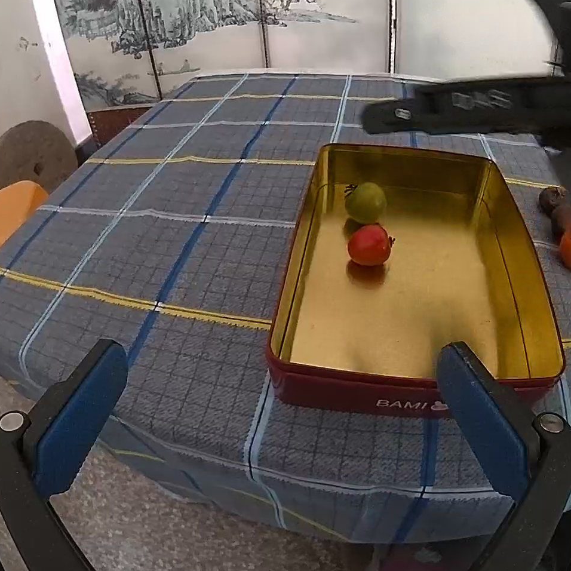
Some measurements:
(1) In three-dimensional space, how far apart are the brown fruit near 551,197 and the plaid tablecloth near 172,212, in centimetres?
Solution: roughly 39.9 centimetres
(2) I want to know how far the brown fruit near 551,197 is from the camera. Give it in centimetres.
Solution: roughly 30.7 centimetres
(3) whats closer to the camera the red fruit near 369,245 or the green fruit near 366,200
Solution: the red fruit
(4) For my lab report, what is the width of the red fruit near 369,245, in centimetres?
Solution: roughly 3.6 centimetres
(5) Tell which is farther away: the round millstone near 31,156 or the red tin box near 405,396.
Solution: the round millstone
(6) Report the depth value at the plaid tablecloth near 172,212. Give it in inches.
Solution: roughly 14.3 inches
